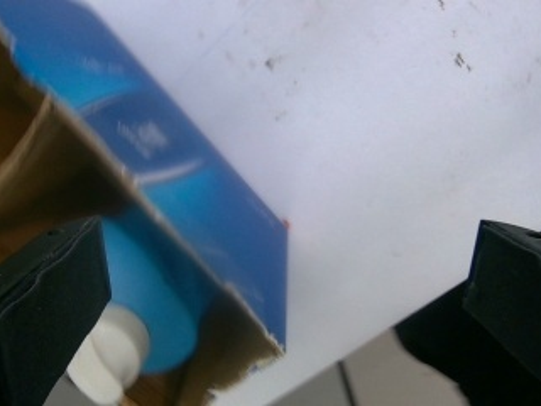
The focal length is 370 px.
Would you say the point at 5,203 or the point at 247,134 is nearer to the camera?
the point at 5,203

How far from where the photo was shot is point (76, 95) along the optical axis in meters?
0.16

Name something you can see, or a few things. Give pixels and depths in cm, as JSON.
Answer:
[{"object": "blue bottle", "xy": [151, 322], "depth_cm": 17.3}, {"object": "box", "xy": [169, 185], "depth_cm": 18.2}]

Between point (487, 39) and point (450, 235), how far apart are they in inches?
6.22

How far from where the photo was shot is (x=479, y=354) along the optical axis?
1.481ft

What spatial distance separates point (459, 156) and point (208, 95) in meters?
0.21

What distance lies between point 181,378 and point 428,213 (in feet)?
0.78

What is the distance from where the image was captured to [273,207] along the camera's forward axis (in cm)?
32.4

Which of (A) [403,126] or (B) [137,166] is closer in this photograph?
(B) [137,166]

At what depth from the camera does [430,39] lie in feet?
0.93

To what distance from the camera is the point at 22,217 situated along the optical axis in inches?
8.30

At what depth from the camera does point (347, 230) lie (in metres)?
0.33

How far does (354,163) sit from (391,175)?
3.3 centimetres

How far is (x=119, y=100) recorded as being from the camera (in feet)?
0.65

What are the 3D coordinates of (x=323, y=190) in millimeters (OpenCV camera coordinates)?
(45, -11, 318)

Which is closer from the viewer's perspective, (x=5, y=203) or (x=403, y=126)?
(x=5, y=203)

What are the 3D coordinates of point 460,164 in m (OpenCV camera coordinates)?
(0.156, -0.031, 0.310)

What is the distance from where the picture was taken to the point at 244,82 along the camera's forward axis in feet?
0.96
